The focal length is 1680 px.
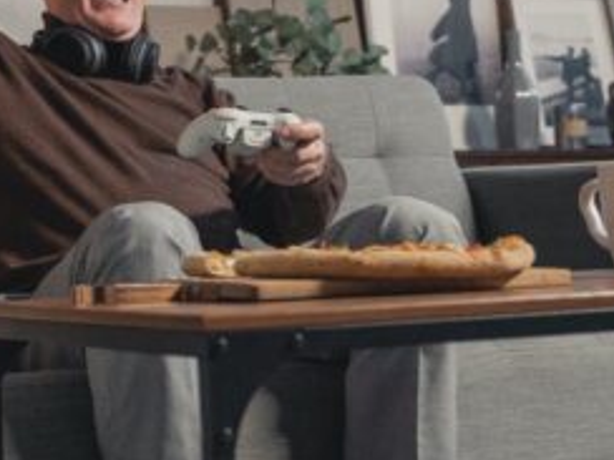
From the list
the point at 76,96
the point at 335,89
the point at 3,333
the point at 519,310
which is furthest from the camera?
the point at 335,89

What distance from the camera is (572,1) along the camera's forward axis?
4.01 m

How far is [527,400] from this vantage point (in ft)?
6.53

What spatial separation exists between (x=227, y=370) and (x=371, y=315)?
10 cm

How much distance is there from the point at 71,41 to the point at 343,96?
523 mm

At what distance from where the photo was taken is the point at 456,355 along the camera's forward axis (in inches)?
75.3

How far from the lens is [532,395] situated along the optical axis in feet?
6.54

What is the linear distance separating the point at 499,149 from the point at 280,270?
7.85 ft

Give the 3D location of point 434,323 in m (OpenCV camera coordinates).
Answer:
(0.09, 0.06, 1.16)

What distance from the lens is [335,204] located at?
2229 millimetres

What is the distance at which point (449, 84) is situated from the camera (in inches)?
150

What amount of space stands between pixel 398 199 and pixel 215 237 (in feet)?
1.10

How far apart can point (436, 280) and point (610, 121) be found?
8.53 feet

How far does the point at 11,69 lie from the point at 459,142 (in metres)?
1.78

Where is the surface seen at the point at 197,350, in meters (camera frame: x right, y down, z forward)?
(-0.07, 0.08, 1.11)

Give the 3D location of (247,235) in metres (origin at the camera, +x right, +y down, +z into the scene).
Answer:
(-0.09, 0.01, 2.42)

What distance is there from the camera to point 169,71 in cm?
240

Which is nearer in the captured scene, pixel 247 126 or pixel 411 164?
pixel 247 126

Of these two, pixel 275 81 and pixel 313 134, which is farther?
pixel 275 81

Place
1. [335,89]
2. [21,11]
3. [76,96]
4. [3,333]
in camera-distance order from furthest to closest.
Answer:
1. [21,11]
2. [335,89]
3. [76,96]
4. [3,333]

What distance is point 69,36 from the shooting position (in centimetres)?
224

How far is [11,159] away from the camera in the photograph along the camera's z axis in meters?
2.07

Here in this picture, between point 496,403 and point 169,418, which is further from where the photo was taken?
point 496,403
